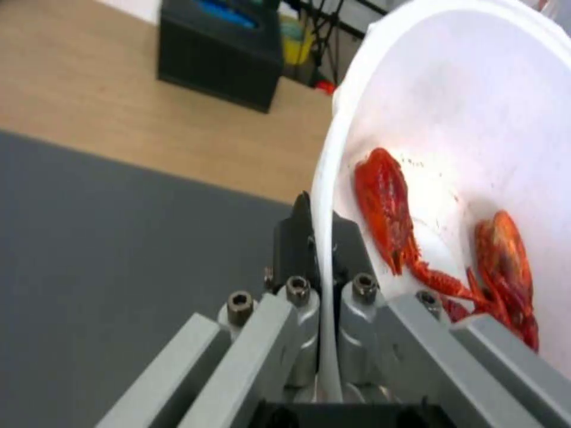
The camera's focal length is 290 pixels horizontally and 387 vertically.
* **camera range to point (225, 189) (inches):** 18
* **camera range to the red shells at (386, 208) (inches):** 8
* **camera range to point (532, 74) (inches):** 7
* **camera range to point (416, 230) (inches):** 8
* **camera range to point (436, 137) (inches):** 8
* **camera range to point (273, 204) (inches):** 18
